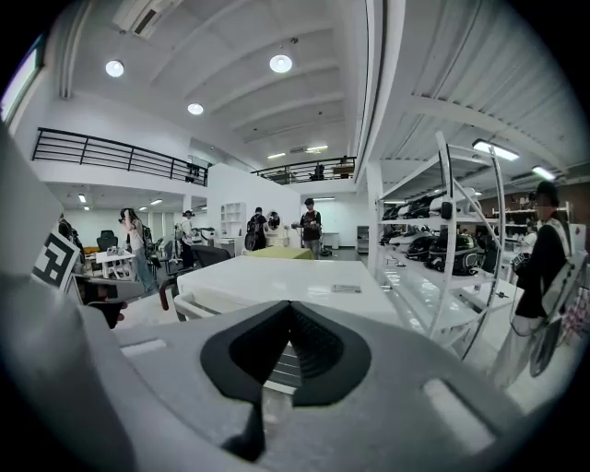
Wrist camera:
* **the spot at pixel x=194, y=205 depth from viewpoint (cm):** 502.3
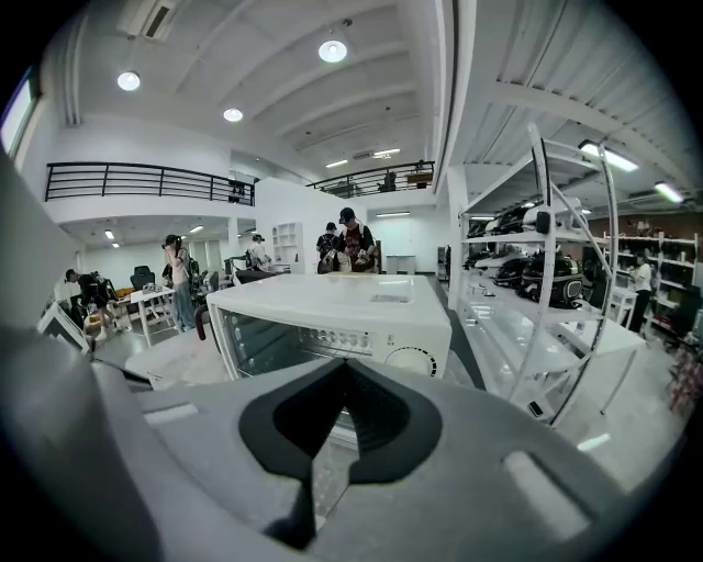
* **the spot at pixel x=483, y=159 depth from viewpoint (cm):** 203.3
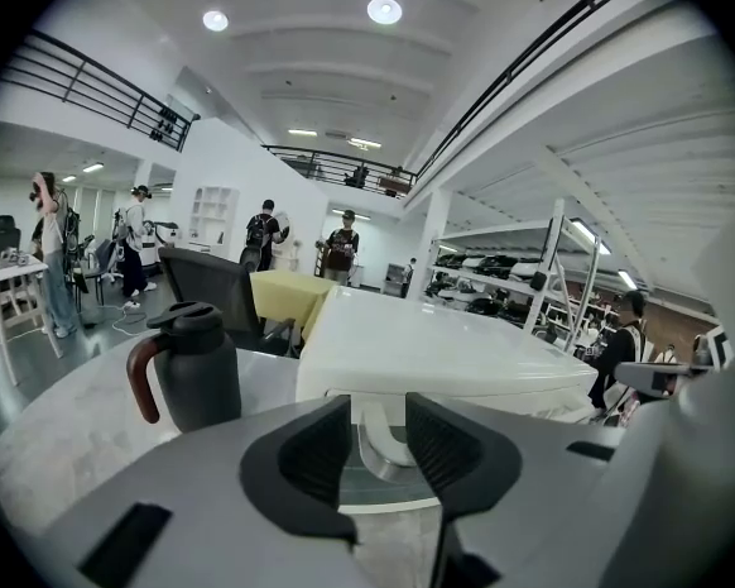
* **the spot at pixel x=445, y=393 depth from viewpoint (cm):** 12.0
